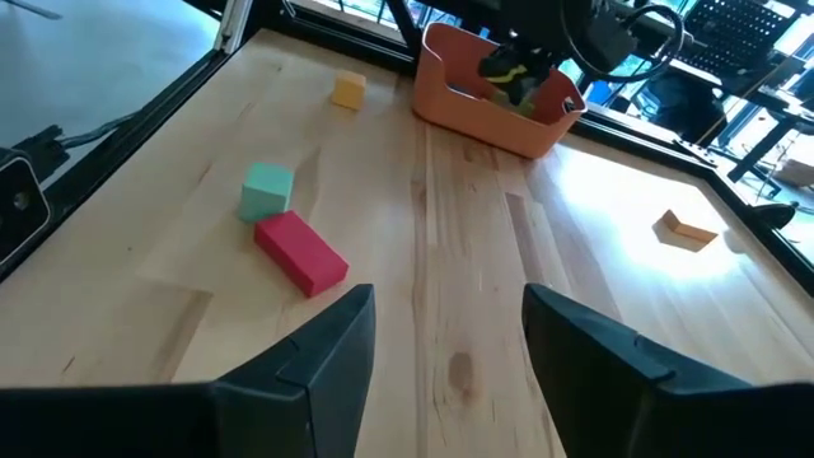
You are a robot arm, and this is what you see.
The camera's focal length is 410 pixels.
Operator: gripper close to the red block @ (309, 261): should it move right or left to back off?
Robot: right
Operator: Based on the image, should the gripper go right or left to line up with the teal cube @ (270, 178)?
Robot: left
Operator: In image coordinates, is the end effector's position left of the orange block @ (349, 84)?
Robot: no
